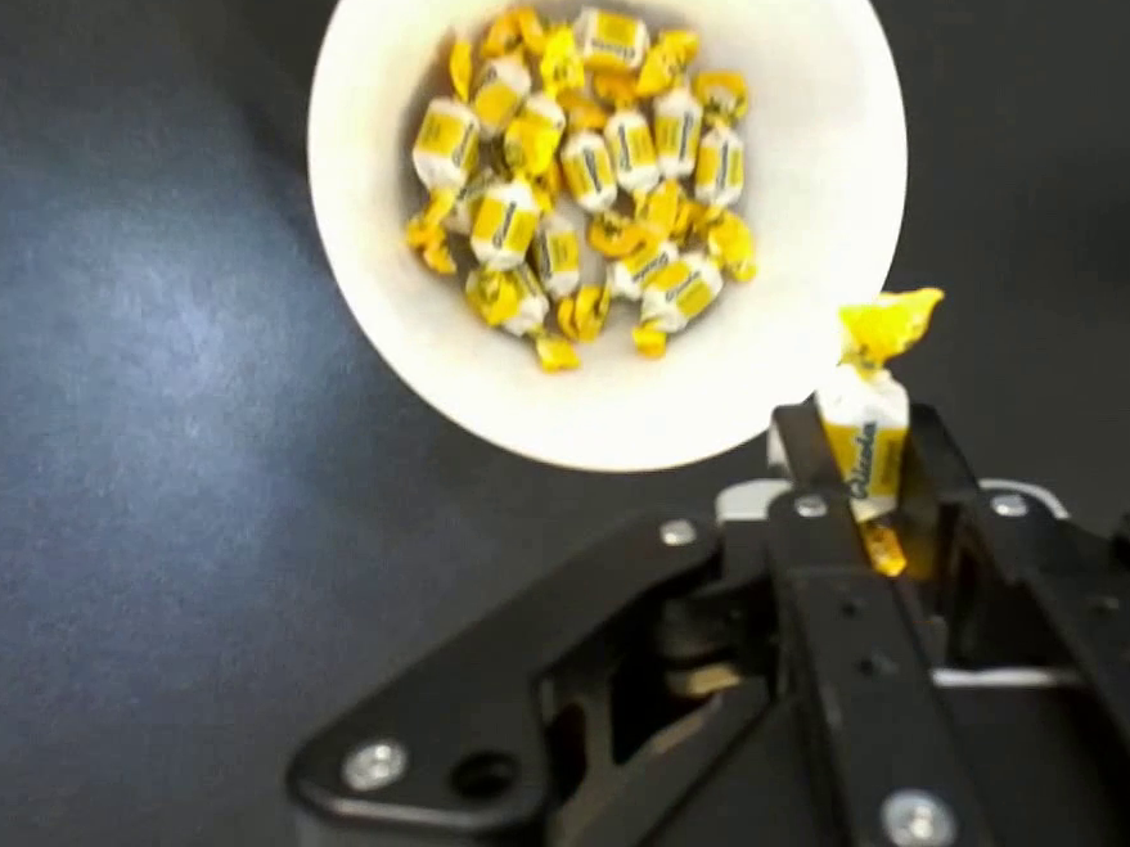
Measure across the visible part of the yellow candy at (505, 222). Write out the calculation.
True size ≈ 3.0 cm
Edges: (492, 270), (518, 178)
Size in pixels = √((518 - 492)² + (270 - 178)²) = 96 px
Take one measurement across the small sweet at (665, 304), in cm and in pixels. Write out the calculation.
True size ≈ 3.6 cm
Edges: (633, 338), (709, 260)
Size in pixels = √((709 - 633)² + (338 - 260)²) = 109 px
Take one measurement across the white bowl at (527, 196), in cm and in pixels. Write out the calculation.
True size ≈ 16.0 cm
Edges: (313, 196), (903, 196)
Size in pixels = 903 - 313 = 590 px
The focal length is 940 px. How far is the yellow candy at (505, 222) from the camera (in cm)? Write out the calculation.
Depth = focal length · true size / size in pixels = 940 · 3.0 / 96 = 29.4 cm
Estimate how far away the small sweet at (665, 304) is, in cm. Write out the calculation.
Depth = focal length · true size / size in pixels = 940 · 3.6 / 109 = 31.0 cm
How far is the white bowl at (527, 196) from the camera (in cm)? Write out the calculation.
Depth = focal length · true size / size in pixels = 940 · 16.0 / 590 = 25.5 cm
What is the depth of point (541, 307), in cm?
30.7
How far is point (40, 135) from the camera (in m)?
0.269
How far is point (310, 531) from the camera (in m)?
0.319
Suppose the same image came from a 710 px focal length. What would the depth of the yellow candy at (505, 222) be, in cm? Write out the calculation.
Depth = focal length · true size / size in pixels = 710 · 3.0 / 96 = 22.2 cm
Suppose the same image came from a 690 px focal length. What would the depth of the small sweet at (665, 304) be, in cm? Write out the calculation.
Depth = focal length · true size / size in pixels = 690 · 3.6 / 109 = 22.8 cm
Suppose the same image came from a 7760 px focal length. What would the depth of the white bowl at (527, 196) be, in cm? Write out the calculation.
Depth = focal length · true size / size in pixels = 7760 · 16.0 / 590 = 210.4 cm
